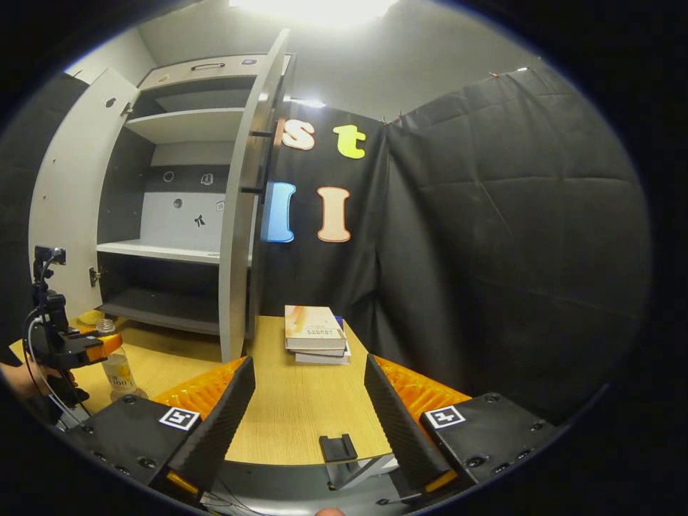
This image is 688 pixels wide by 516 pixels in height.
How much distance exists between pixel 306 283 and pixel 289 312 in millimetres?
280

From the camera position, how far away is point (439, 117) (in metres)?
0.821

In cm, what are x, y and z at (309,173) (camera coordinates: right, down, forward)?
(-14.9, -45.4, 100.8)

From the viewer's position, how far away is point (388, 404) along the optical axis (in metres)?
0.096

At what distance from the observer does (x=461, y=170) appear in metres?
0.755

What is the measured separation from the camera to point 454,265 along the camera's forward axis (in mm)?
797

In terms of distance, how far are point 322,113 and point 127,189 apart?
1088 mm

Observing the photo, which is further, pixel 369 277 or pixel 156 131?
pixel 369 277

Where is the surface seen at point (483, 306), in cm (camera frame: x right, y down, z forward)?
(49.1, 18.1, 67.0)

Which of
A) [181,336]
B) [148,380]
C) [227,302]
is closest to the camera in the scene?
[227,302]

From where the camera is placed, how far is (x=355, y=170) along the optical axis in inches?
44.47

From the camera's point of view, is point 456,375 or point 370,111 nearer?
point 456,375

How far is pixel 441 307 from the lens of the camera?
0.825 meters

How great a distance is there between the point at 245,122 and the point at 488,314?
0.858 m

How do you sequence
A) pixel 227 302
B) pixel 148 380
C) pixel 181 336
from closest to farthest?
pixel 227 302 → pixel 148 380 → pixel 181 336

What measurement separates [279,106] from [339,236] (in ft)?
2.392

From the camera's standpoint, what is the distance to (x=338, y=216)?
107.4 cm

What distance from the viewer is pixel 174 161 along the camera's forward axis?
1.861ft

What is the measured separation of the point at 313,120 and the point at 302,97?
0.259 m

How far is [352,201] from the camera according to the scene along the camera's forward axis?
1117 millimetres

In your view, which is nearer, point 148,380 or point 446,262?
point 148,380

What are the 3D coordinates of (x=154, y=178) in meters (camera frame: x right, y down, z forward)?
(-0.654, -0.334, 0.554)

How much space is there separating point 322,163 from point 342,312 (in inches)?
33.60
